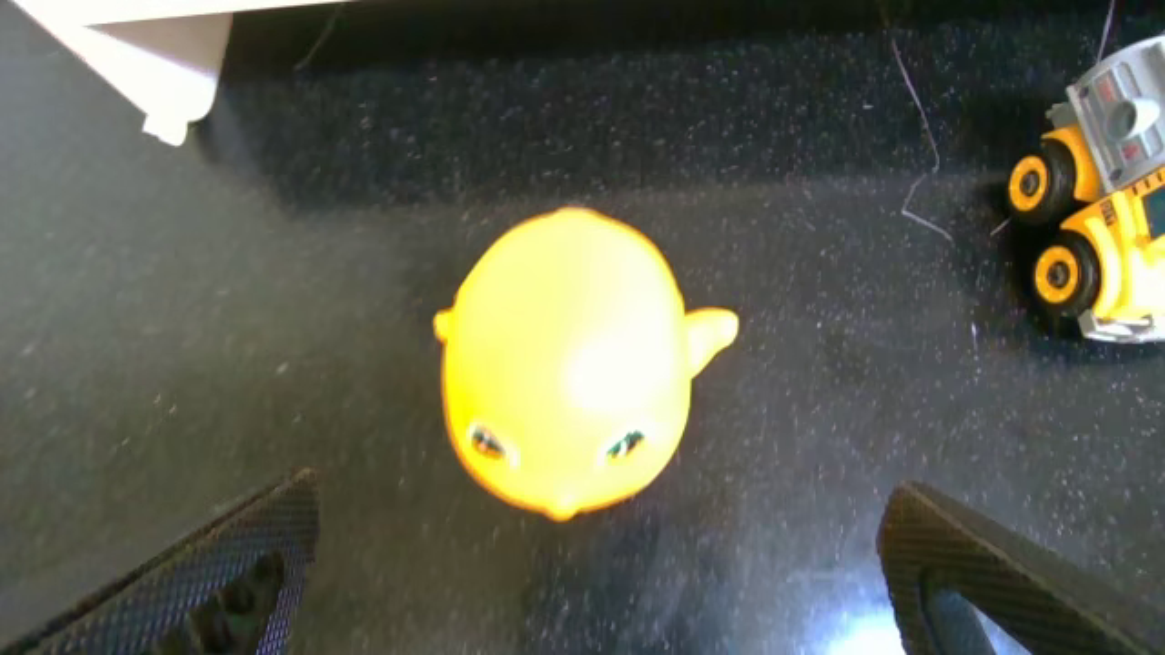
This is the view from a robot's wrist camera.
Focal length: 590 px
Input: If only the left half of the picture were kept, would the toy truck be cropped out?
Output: Yes
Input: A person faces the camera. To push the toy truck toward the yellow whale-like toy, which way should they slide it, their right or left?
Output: Right
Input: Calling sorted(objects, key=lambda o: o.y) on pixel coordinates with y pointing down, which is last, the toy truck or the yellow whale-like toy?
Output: The yellow whale-like toy
